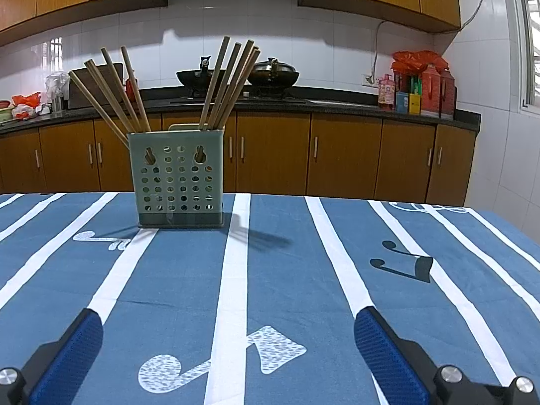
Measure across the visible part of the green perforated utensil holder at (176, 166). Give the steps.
Actual size ≈ 12.8 cm
Opposite edges: (132, 175), (222, 175)
Size in the image = 222 - 132 = 90 px
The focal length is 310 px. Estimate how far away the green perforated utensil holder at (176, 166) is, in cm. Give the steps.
Depth = focal length · actual size / size in the image = 310 · 12.8 / 90 = 44.1 cm
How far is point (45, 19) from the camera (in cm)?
143.2
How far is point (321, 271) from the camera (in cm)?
34.5
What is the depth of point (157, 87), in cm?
190.3
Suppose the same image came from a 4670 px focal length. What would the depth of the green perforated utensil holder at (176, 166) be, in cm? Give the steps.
Depth = focal length · actual size / size in the image = 4670 · 12.8 / 90 = 664.2 cm
